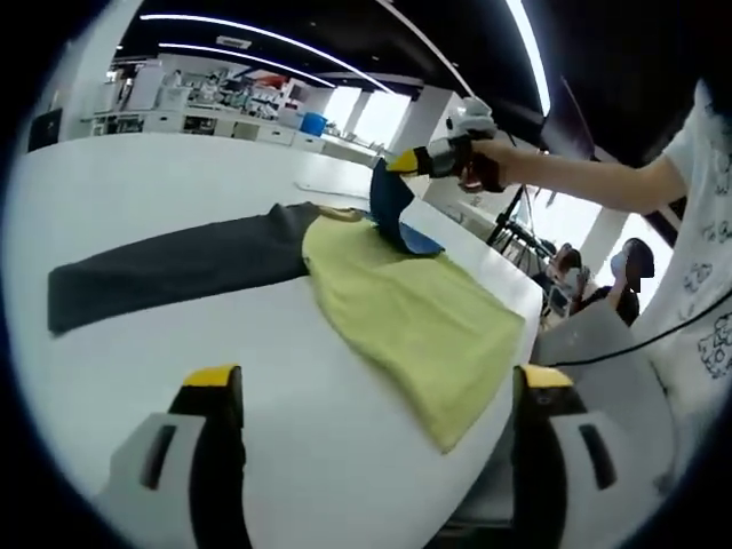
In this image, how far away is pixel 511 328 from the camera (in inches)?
15.01

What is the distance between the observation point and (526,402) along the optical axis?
68 millimetres

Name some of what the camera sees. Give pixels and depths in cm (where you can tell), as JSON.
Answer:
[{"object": "blue sleeve", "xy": [389, 206], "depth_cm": 36.9}, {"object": "shirt", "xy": [400, 303], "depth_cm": 30.2}, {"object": "white desk", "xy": [172, 183]}]

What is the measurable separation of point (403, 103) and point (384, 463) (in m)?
6.694

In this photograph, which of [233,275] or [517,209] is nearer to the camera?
[233,275]

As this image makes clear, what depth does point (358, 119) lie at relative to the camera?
5910mm

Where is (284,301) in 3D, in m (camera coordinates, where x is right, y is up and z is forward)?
(-0.090, -0.033, 0.225)

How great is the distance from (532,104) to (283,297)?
4646 millimetres

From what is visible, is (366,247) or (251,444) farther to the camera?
(366,247)

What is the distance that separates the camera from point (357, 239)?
1.346 feet

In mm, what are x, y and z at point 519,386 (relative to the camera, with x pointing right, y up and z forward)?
(63, -52, 83)

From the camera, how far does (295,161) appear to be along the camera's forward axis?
771 millimetres

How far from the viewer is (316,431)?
13.2 cm

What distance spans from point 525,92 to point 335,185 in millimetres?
4033

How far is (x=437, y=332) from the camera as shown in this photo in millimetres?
283

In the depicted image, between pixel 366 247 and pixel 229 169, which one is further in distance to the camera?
pixel 229 169

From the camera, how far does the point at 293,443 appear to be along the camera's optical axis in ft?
0.387

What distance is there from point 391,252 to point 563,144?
1036 millimetres
